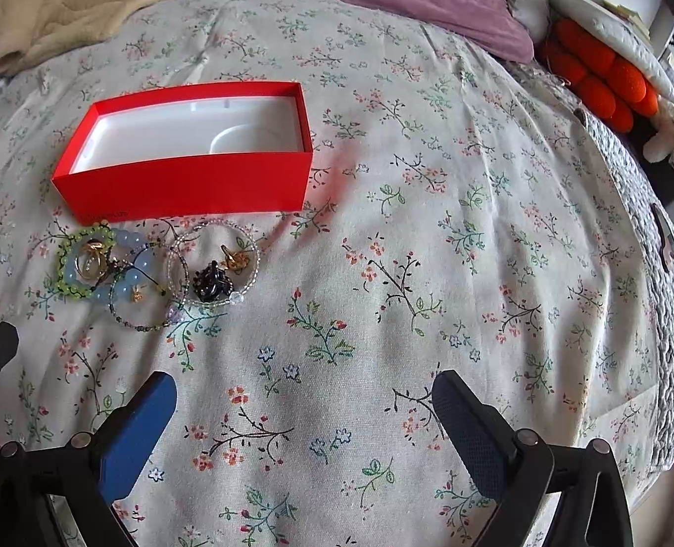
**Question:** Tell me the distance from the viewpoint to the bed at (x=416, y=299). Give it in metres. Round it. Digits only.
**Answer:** 0.21

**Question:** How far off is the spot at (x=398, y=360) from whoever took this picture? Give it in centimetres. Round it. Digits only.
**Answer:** 18

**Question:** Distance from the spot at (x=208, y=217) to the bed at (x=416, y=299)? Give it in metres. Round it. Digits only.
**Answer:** 0.16

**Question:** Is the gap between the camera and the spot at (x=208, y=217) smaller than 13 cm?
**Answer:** No.

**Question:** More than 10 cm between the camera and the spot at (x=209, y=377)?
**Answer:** Yes.

